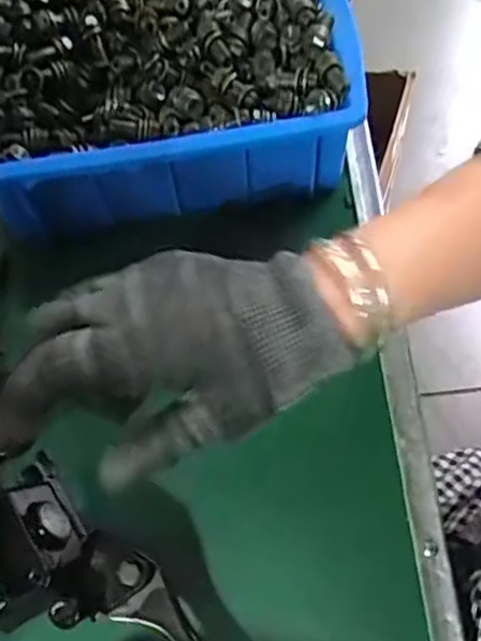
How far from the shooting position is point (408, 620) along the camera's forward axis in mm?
336

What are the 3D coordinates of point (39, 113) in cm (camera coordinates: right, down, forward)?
(-11.9, -12.1, 41.5)

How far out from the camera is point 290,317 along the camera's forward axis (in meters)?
0.270

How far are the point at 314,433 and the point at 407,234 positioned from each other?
4.73 inches

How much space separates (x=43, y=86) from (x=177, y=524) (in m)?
0.269

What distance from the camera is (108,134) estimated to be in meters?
0.411

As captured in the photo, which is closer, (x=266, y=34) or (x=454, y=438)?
(x=266, y=34)

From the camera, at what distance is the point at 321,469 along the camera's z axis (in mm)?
371

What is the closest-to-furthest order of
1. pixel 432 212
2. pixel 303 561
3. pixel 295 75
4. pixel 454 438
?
pixel 432 212, pixel 303 561, pixel 295 75, pixel 454 438

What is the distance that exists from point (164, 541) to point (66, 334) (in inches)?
5.89

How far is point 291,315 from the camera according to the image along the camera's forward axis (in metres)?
0.270

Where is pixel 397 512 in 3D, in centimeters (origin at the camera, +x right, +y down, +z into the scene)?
(8.7, 10.6, 35.8)

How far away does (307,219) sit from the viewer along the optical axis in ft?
1.557

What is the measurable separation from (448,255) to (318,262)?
0.276 ft

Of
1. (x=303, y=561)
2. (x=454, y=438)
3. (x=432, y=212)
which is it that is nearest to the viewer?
(x=432, y=212)

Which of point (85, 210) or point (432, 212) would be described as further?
point (85, 210)

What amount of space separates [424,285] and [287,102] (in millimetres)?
141

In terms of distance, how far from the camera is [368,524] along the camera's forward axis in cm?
36.0

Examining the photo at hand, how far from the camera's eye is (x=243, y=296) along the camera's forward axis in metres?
0.274

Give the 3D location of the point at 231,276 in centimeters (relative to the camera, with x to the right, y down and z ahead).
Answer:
(-0.4, -1.8, 28.4)

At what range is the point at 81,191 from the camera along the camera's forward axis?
0.419m

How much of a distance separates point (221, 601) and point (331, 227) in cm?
26.9

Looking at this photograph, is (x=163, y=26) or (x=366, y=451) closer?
(x=366, y=451)
